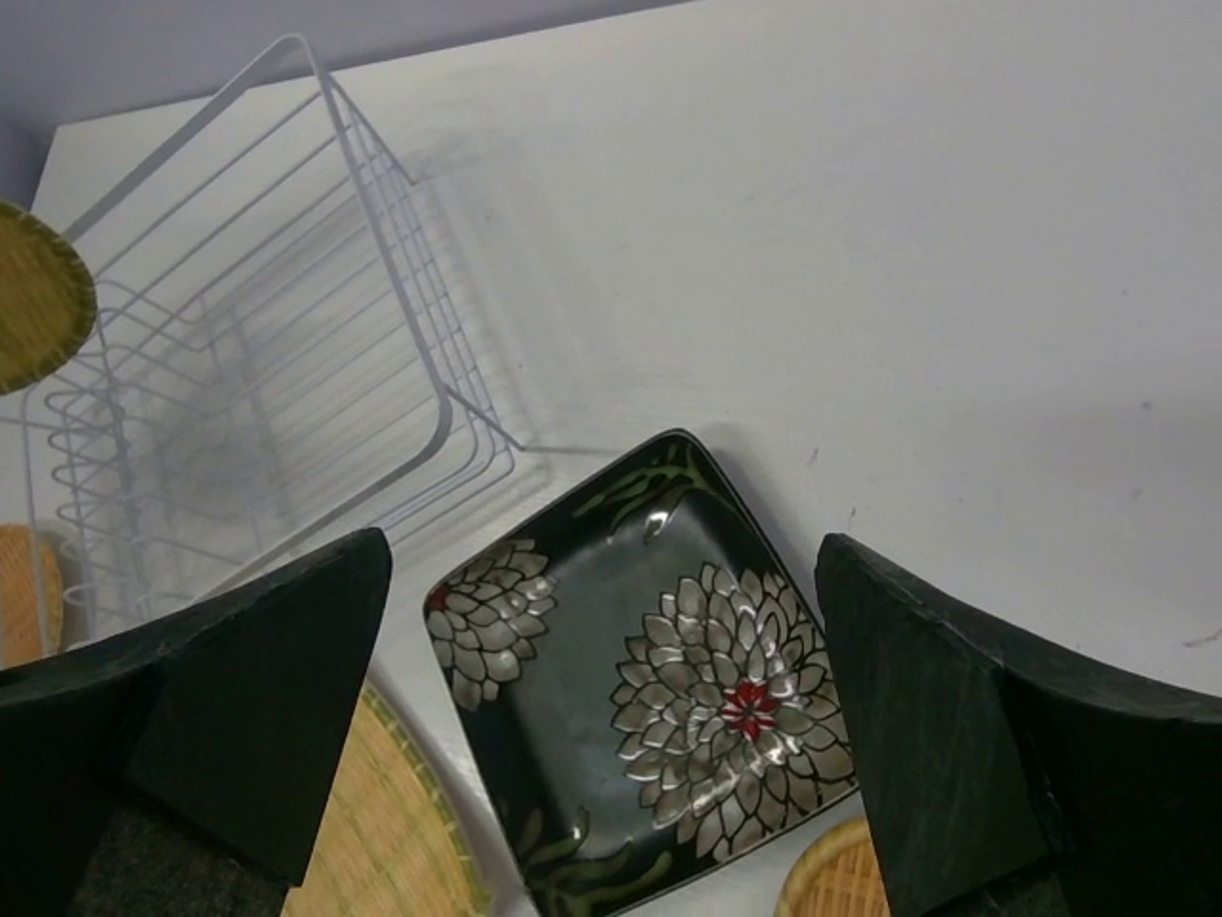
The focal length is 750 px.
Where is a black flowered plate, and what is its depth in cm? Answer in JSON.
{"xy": [631, 648], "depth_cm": 39.0}
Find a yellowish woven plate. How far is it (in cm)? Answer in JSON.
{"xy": [392, 858], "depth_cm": 42.2}
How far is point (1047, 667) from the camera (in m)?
0.08
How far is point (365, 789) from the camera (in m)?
0.44
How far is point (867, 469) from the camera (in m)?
0.37
